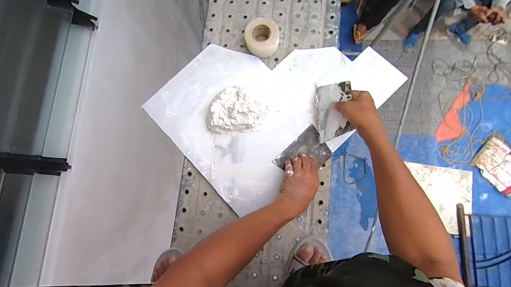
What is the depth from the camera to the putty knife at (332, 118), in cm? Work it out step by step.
Opposite edges: (330, 84), (332, 139)
Actual size across the view ≈ 14.1 cm
Size in pixels = √((332 − 330)² + (139 − 84)²) = 55 px
Focal length ≈ 220 px
Depth = focal length × actual size ÷ size in pixels = 220 × 14.1 ÷ 55 = 56.4 cm
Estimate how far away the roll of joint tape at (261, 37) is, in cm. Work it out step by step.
Opposite edges: (261, 17), (261, 58)
Actual size across the view ≈ 12.4 cm
Size in pixels = 58 − 17 = 41 px
Depth = focal length × actual size ÷ size in pixels = 220 × 12.4 ÷ 41 = 66.5 cm
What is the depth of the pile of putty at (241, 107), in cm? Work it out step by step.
Opposite edges: (208, 110), (269, 110)
Actual size across the view ≈ 17.0 cm
Size in pixels = 269 − 208 = 61 px
Depth = focal length × actual size ÷ size in pixels = 220 × 17.0 ÷ 61 = 61.3 cm
